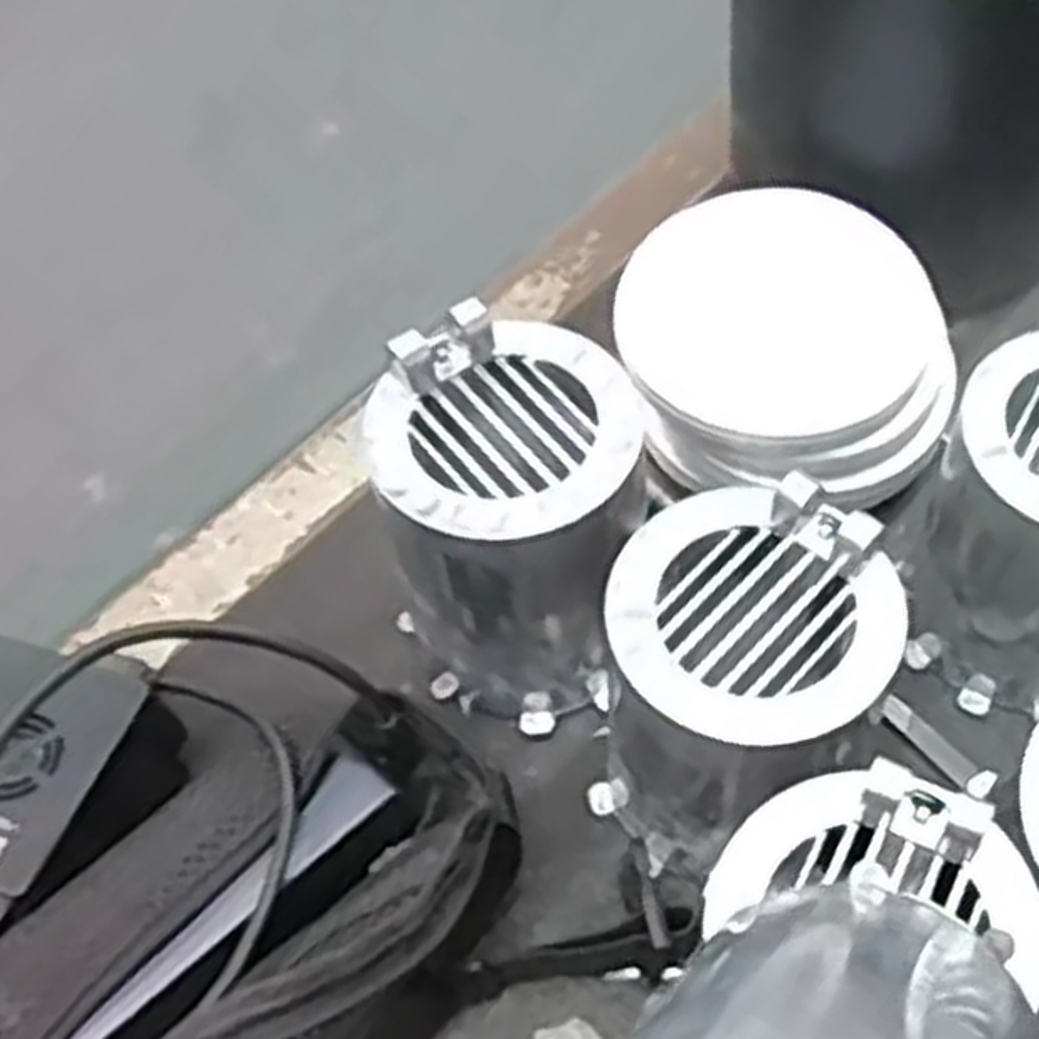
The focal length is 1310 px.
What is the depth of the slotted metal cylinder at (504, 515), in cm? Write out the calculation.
Opposite edges: (527, 322), (527, 732)
Actual size ≈ 14.2 cm
Apparent size = 732 - 322 = 410 px
Distance = focal length × actual size / apparent size = 1310 × 14.2 / 410 = 45.4 cm
